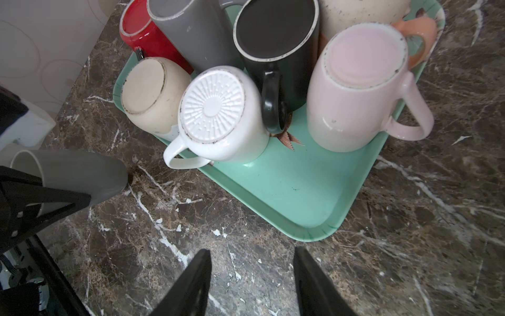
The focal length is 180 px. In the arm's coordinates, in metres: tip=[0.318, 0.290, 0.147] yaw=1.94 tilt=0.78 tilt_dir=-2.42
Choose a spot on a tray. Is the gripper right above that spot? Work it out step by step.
Tray: at (300, 187)
Where the gripper would land: (283, 229)
Error right in the picture: about 0.022 m
Error up in the picture: about 0.045 m
Picture right, in the arm's axes = (cos(yaw), sin(yaw)) = (cos(1.94), sin(1.94)) = (-0.361, 0.933)
Picture up, in the arm's axes = (-sin(yaw), cos(yaw)) = (-0.933, -0.361)
Move = error right * picture right + error up * picture up = 0.022 * (-0.361, 0.933) + 0.045 * (-0.933, -0.361) = (-0.050, 0.004) m
Goal = tip + move = (0.318, 0.290) + (-0.050, 0.004) = (0.268, 0.294) m
Length of the move = sqrt((-0.050)^2 + 0.004^2) = 0.050 m
Lined up (within 0.02 m)? 0.050 >= 0.02, so no
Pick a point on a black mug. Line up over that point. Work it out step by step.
Black mug: at (276, 26)
Where the gripper would land: (283, 229)
Error right in the picture: about 0.015 m (measured in the arm's xy plane; from this camera angle, the point appears left of the landing spot)
Error up in the picture: about 0.171 m
Picture right, in the arm's axes = (cos(yaw), sin(yaw)) = (cos(1.94), sin(1.94)) = (-0.361, 0.933)
Picture up, in the arm's axes = (-sin(yaw), cos(yaw)) = (-0.933, -0.361)
Move = error right * picture right + error up * picture up = 0.015 * (-0.361, 0.933) + 0.171 * (-0.933, -0.361) = (-0.165, -0.048) m
Goal = tip + move = (0.318, 0.290) + (-0.165, -0.048) = (0.153, 0.242) m
Length of the move = sqrt((-0.165)^2 + (-0.048)^2) = 0.172 m
Already lined up (within 0.02 m)? 0.172 >= 0.02, so no
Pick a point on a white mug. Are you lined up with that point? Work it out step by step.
White mug: at (221, 127)
Where the gripper would land: (283, 229)
Error right in the picture: about -0.042 m
Error up in the picture: about 0.091 m
Picture right, in the arm's axes = (cos(yaw), sin(yaw)) = (cos(1.94), sin(1.94)) = (-0.361, 0.933)
Picture up, in the arm's axes = (-sin(yaw), cos(yaw)) = (-0.933, -0.361)
Move = error right * picture right + error up * picture up = -0.042 * (-0.361, 0.933) + 0.091 * (-0.933, -0.361) = (-0.070, -0.072) m
Goal = tip + move = (0.318, 0.290) + (-0.070, -0.072) = (0.248, 0.218) m
Length of the move = sqrt((-0.070)^2 + (-0.072)^2) = 0.100 m
Lined up (within 0.02 m)? 0.100 >= 0.02, so no
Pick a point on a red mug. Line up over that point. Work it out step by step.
Red mug: at (141, 33)
Where the gripper would land: (283, 229)
Error right in the picture: about -0.168 m
Error up in the picture: about 0.233 m
Picture right, in the arm's axes = (cos(yaw), sin(yaw)) = (cos(1.94), sin(1.94)) = (-0.361, 0.933)
Picture up, in the arm's axes = (-sin(yaw), cos(yaw)) = (-0.933, -0.361)
Move = error right * picture right + error up * picture up = -0.168 * (-0.361, 0.933) + 0.233 * (-0.933, -0.361) = (-0.157, -0.241) m
Goal = tip + move = (0.318, 0.290) + (-0.157, -0.241) = (0.161, 0.049) m
Length of the move = sqrt((-0.157)^2 + (-0.241)^2) = 0.288 m
Already lined up (within 0.02 m)? 0.288 >= 0.02, so no
